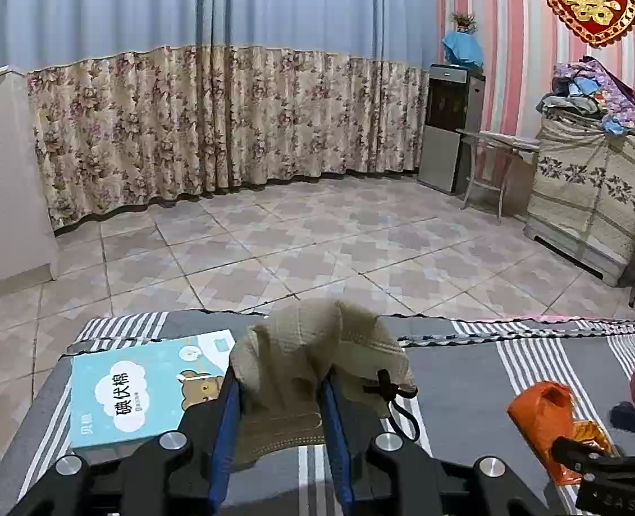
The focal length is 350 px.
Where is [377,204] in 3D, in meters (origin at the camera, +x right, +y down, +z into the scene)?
(0.384, -0.341, 2.175)

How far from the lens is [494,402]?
8.89 inches

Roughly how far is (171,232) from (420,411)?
64.17 inches

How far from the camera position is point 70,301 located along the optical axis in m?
1.049

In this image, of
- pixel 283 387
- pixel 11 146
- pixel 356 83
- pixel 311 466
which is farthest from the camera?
pixel 356 83

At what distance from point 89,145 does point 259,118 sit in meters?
1.052

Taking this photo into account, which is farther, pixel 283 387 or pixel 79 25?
pixel 79 25

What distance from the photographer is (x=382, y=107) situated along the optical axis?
2.506 metres

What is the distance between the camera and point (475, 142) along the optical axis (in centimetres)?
230.4

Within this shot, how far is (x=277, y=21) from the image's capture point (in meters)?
1.831

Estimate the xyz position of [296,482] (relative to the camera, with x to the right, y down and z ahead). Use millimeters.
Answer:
(-9, 127, 168)

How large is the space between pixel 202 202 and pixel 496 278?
1.667 meters

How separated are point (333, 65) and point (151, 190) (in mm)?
1492

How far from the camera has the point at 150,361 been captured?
0.589 ft

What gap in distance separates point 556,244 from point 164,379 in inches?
89.07

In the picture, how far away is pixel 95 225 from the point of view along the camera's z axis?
1673mm

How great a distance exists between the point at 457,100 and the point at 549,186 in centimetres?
101.9

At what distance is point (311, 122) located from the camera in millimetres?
2309

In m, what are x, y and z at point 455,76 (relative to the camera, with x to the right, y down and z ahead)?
(1.083, -1.403, 2.252)

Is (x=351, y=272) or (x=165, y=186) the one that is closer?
(x=351, y=272)

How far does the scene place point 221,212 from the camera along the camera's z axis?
1.882 metres

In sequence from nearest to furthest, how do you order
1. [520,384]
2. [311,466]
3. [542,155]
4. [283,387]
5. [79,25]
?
[283,387] < [311,466] < [520,384] < [79,25] < [542,155]
